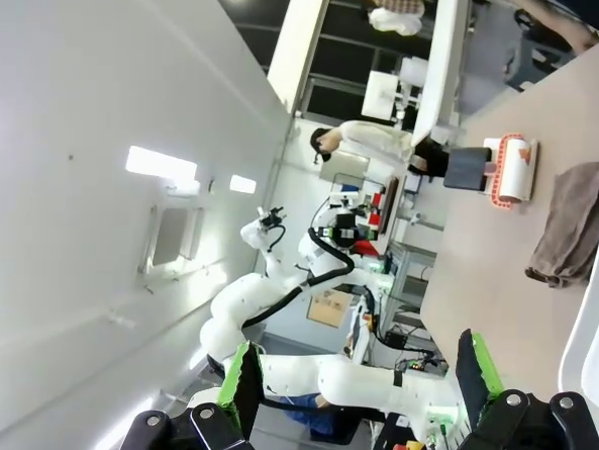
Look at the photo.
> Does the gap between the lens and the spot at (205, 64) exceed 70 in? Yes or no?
yes
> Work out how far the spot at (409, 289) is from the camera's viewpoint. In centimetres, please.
about 247.6 cm
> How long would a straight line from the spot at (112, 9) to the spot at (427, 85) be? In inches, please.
about 74.2 in
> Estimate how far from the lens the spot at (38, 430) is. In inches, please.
about 65.4 in
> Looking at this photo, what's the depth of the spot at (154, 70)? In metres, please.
about 2.281 m
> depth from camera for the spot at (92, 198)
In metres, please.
about 2.027 m
